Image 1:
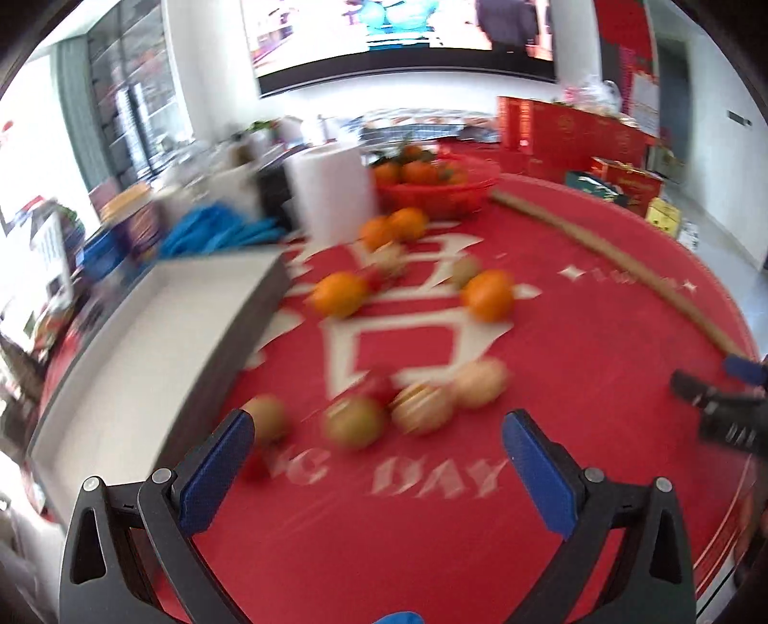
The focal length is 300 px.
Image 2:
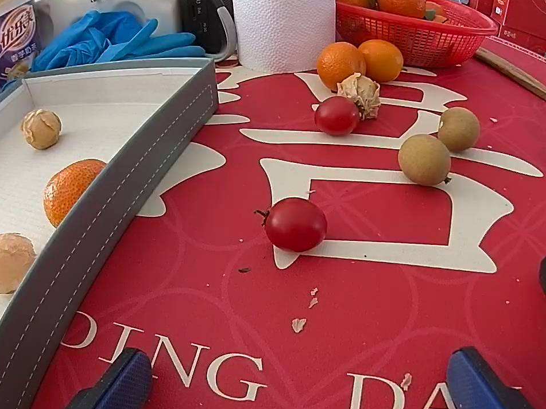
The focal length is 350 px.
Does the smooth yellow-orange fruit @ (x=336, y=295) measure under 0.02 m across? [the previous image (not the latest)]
No.
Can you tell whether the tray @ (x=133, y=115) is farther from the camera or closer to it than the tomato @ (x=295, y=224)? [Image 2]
farther
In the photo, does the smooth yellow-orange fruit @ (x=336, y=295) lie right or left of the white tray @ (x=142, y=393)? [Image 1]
right
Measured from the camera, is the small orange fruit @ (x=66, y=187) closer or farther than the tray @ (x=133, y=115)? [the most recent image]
closer
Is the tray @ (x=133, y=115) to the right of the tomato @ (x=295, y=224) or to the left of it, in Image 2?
left
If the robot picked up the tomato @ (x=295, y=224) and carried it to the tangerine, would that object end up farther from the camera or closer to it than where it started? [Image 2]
farther
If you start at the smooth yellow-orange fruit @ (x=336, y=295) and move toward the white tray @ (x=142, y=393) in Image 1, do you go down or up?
down
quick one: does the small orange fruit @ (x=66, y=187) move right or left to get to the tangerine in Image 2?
right
